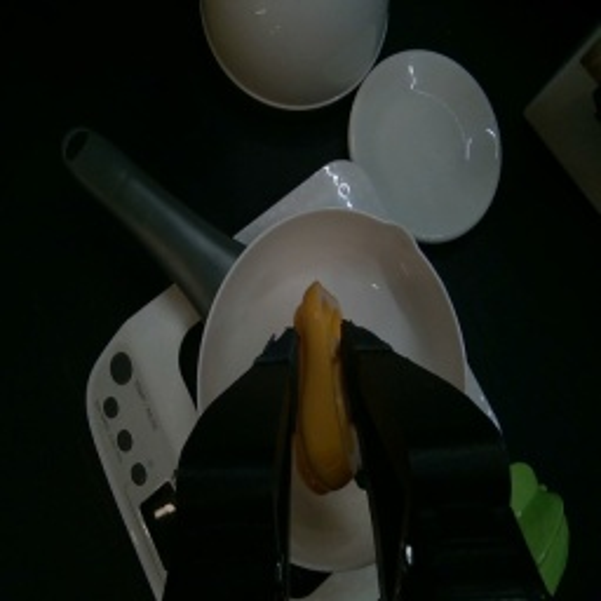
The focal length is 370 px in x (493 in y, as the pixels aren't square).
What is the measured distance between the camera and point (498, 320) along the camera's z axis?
8.68 inches

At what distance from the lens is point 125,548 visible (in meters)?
0.192

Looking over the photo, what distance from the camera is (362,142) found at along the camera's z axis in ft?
0.735

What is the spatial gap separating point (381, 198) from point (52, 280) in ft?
0.642

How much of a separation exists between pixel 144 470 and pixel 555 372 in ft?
0.784

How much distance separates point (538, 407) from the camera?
0.213 metres

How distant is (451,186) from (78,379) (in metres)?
0.233

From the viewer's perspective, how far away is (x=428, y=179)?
225 mm

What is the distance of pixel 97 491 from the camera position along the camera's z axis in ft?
0.640

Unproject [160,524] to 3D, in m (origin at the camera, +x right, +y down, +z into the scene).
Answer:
(-0.074, 0.089, 0.192)

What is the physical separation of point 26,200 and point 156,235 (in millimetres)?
97

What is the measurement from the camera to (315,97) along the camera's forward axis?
0.228m

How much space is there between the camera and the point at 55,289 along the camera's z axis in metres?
0.211

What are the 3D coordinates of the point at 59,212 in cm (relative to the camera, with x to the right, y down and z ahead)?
(-14.5, -3.9, 21.9)
